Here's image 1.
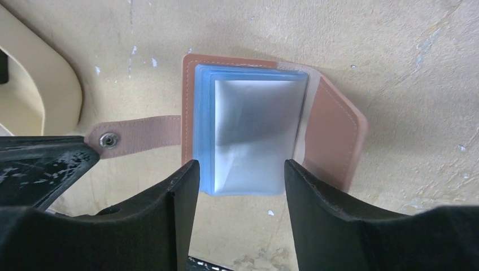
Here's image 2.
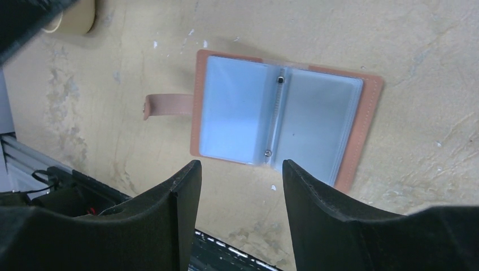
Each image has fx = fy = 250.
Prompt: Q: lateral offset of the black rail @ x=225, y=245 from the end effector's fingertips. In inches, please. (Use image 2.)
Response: 0.8 inches to the left

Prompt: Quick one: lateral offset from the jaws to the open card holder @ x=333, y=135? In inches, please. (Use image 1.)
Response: 1.9 inches to the right

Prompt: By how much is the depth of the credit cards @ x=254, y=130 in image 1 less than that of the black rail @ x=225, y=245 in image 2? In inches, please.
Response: 5.6 inches

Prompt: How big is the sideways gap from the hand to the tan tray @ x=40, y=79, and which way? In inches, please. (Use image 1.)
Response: 6.9 inches to the left

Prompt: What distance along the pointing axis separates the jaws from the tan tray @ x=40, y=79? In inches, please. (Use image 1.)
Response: 3.5 inches

